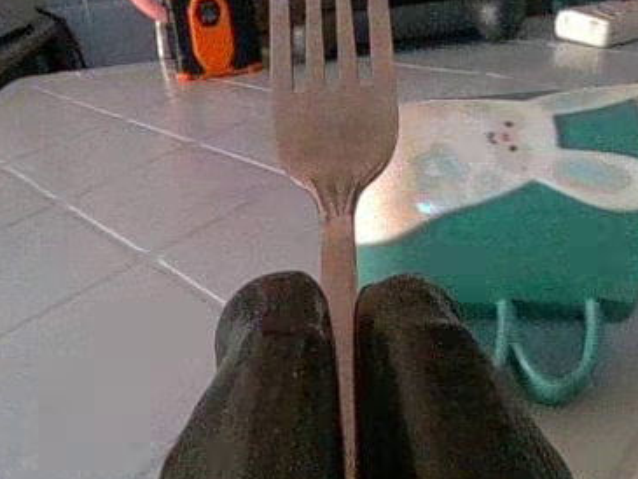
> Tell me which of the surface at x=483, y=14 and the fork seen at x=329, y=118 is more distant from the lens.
The surface at x=483, y=14, by depth.
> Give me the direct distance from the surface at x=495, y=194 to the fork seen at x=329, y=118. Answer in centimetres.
Approximately 9.8 centimetres.
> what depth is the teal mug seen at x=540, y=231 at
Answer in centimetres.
Roughly 21.9 centimetres from the viewpoint.
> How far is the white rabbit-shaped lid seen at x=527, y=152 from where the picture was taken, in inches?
Looks like 8.7 inches.
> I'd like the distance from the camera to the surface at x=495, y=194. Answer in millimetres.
Roughly 217 millimetres.
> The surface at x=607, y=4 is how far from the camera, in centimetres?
The depth is 62.1 centimetres.
